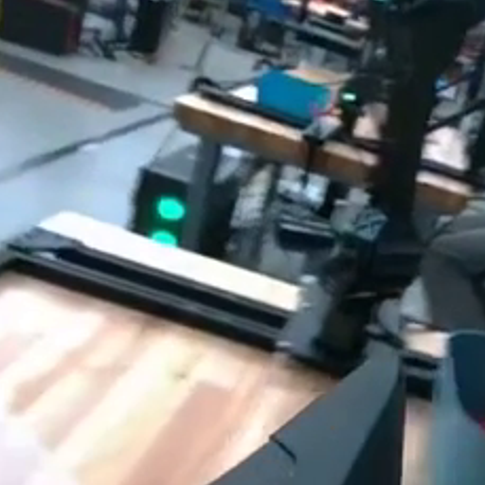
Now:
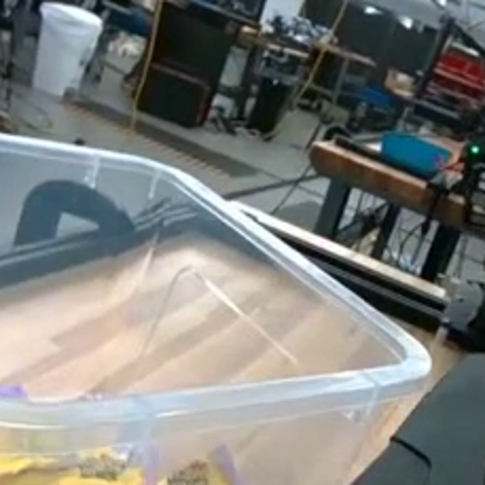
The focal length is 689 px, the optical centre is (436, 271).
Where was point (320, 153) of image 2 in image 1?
[184, 110]
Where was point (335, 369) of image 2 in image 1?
out of view
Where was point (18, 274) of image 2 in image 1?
out of view
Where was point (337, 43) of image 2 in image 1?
out of view
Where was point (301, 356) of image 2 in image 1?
out of view
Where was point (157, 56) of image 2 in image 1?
out of view
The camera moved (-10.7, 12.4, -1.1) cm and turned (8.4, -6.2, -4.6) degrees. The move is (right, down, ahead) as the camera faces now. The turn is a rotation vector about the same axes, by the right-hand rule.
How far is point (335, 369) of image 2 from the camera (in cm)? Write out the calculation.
Same point in image 1: out of view, so can't triangulate
Depth by eye ≈ 32.8 cm
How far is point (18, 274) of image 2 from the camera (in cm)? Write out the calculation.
Same point in image 1: out of view, so can't triangulate
Depth by eye ≈ 39.7 cm
